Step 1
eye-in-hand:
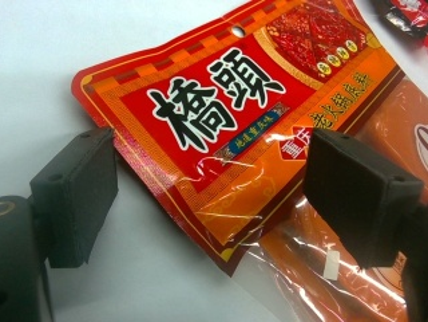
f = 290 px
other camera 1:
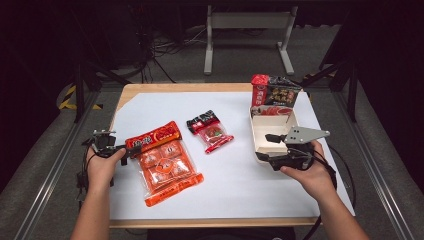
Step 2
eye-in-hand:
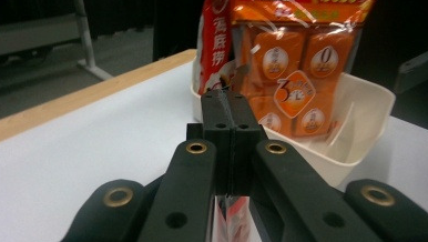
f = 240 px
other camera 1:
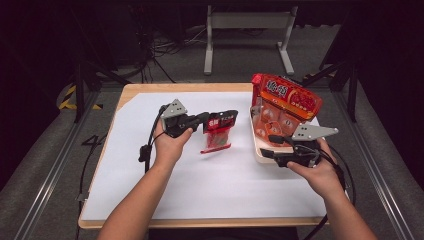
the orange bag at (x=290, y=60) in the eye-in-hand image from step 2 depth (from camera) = 0.289m
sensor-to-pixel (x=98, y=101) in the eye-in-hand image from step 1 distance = 0.100m
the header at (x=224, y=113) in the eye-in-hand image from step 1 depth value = 0.123m
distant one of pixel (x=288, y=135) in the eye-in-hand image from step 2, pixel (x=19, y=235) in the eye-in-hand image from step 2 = pixel (x=288, y=135) in the eye-in-hand image from step 2
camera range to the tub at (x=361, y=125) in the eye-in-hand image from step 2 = 0.326m
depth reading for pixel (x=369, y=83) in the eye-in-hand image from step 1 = 0.162m
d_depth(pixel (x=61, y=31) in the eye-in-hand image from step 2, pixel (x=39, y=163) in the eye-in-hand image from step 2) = 1.199m
